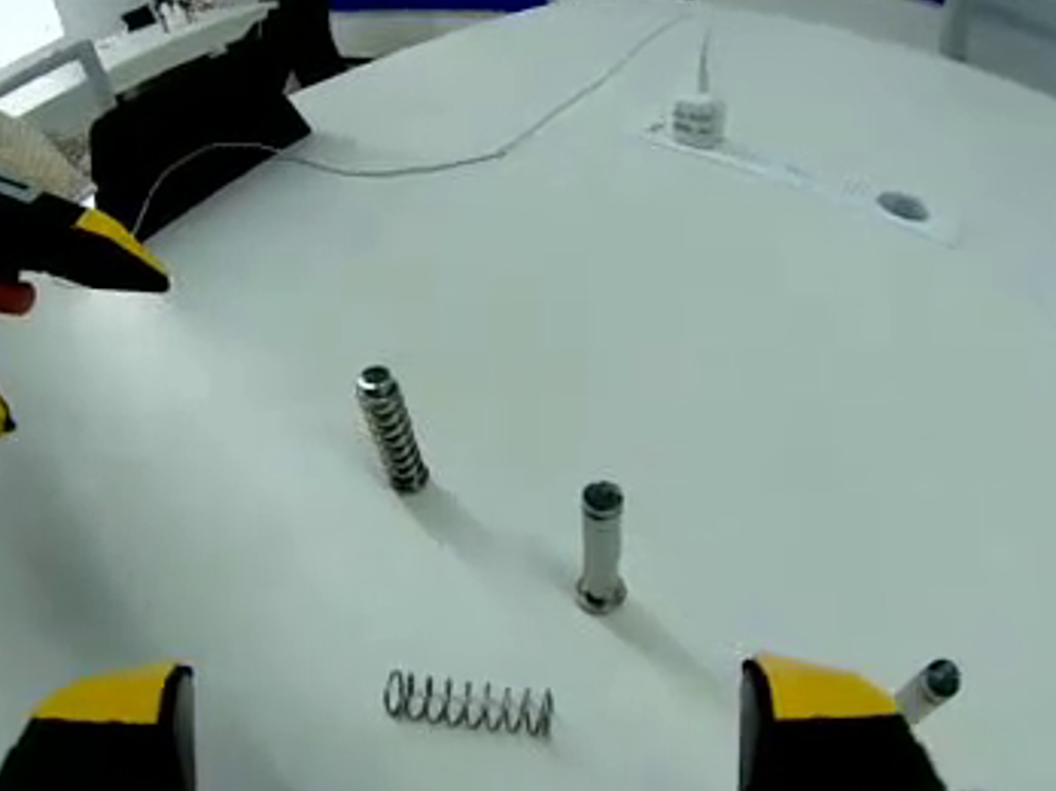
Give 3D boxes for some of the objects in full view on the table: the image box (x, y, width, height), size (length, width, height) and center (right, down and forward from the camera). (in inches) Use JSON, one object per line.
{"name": "metal spring", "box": [356, 365, 73, 128], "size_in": [0.5, 0.4, 2.2], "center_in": [-1.9, 0.6, 9.3]}

